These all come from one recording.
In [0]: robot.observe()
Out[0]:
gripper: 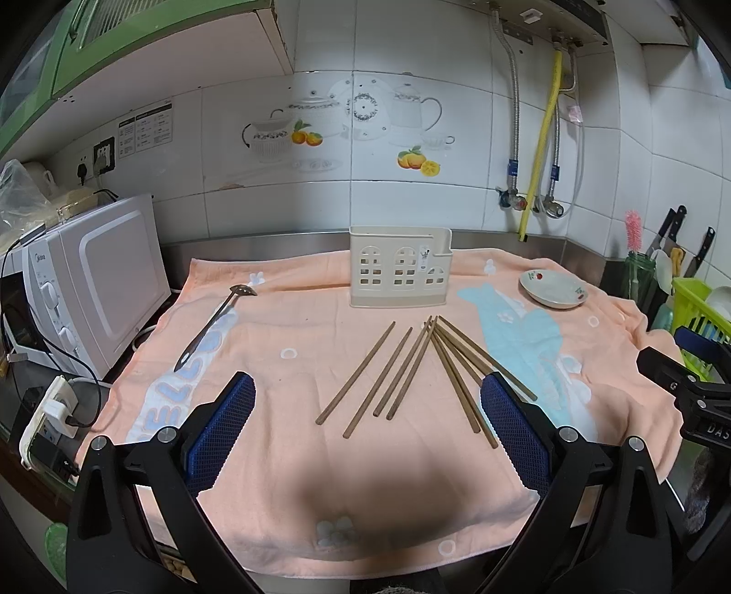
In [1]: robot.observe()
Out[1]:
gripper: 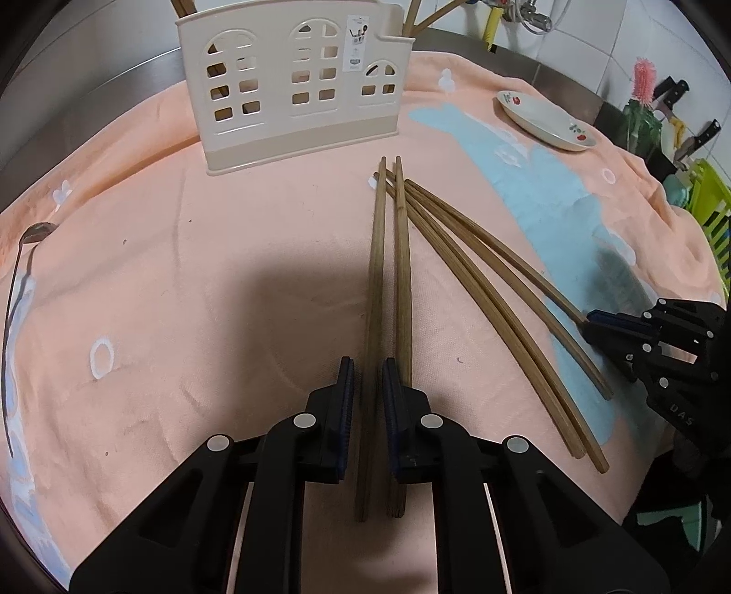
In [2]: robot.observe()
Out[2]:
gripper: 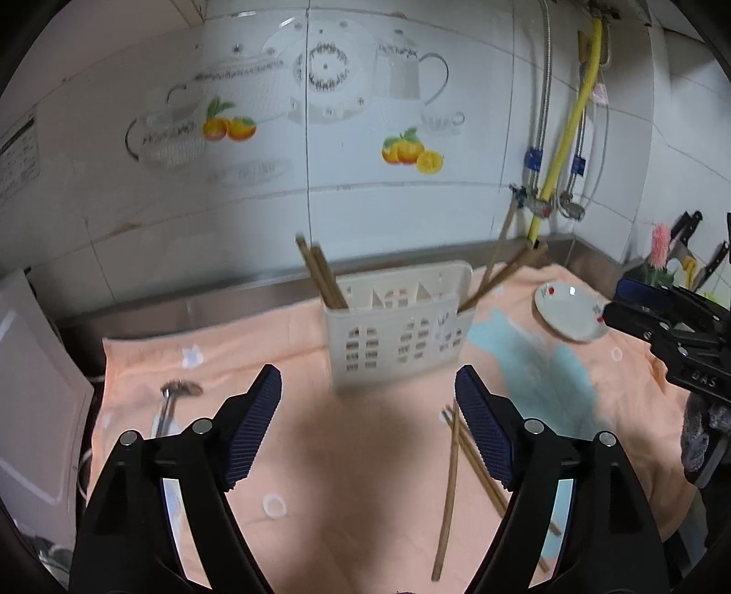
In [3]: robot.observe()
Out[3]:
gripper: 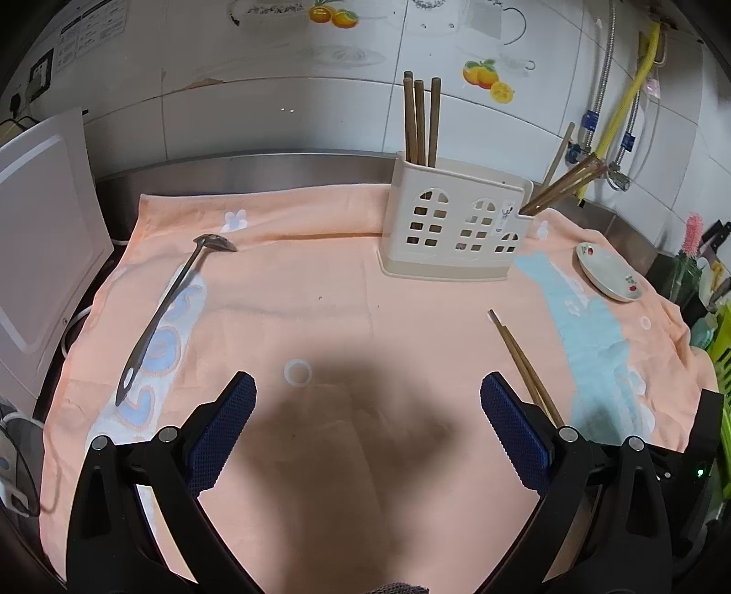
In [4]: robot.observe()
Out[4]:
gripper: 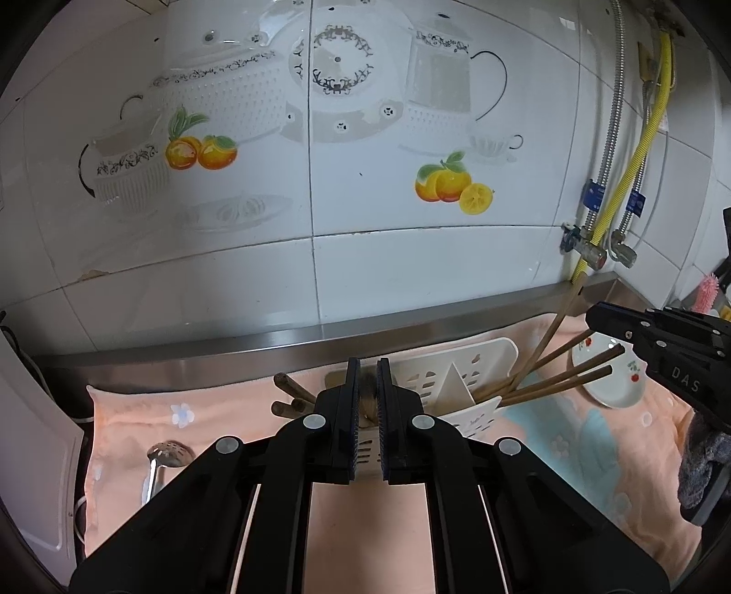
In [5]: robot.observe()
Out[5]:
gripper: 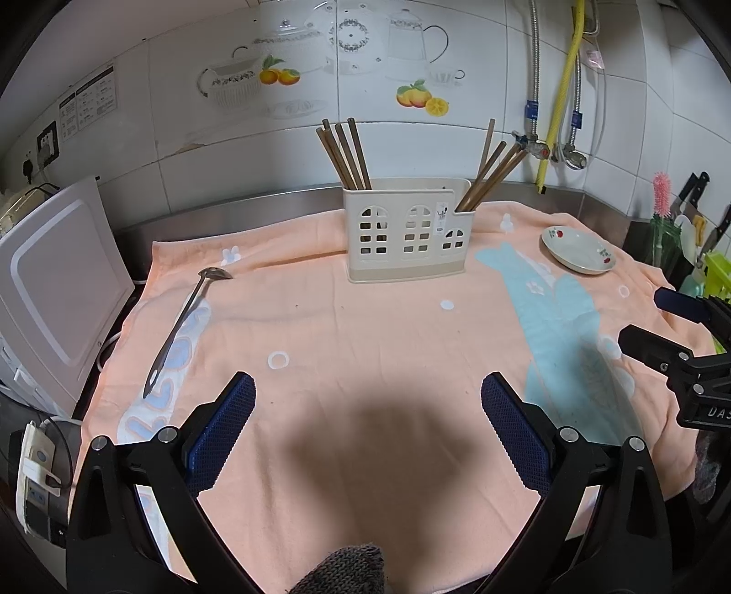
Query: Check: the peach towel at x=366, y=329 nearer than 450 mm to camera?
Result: Yes
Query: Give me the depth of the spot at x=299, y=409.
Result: 257 mm
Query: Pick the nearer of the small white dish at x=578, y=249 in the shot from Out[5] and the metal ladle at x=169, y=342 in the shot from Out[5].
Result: The metal ladle
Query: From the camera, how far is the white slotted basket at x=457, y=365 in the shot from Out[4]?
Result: 277 mm
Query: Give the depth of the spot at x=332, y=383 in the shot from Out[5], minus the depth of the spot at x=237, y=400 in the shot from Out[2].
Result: 199 mm
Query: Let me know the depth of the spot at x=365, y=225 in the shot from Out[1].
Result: 179 mm
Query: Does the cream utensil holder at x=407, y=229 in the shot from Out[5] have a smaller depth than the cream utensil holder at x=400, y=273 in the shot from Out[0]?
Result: Yes
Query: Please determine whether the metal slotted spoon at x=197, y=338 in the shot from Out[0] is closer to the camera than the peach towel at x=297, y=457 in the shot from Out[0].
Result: No
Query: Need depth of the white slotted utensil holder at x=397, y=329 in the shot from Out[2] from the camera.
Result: 306 mm
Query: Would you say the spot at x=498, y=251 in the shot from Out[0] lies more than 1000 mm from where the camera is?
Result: No
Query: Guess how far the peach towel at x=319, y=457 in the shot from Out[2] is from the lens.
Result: 281 mm
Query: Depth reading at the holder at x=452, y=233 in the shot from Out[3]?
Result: 313 mm
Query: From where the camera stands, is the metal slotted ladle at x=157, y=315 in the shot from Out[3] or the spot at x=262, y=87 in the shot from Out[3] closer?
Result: The metal slotted ladle at x=157, y=315 in the shot from Out[3]
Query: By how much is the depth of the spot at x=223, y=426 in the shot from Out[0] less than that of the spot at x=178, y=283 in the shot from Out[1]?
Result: 62 mm
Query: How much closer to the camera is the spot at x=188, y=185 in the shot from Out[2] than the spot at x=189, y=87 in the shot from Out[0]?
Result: 112 mm
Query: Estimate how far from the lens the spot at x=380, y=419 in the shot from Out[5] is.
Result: 250 mm
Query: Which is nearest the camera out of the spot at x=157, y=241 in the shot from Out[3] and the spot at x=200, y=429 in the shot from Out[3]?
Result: The spot at x=200, y=429 in the shot from Out[3]
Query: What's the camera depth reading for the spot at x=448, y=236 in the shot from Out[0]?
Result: 537 mm
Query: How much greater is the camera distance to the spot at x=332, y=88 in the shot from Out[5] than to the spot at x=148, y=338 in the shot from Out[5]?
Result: 63 mm
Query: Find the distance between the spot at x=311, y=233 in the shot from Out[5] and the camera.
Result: 464 mm
